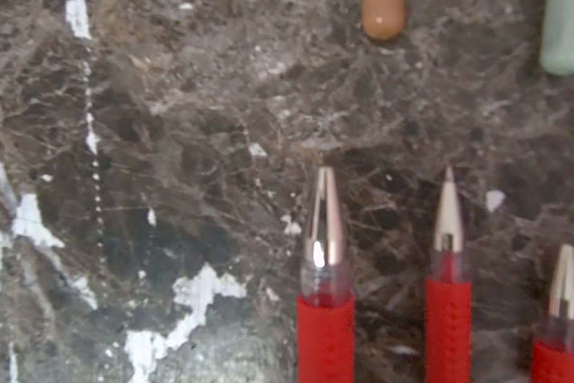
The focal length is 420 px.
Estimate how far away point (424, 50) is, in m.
0.105
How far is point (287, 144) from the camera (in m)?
0.111
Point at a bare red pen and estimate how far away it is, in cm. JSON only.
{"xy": [321, 311], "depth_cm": 8.2}
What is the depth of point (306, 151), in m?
0.110
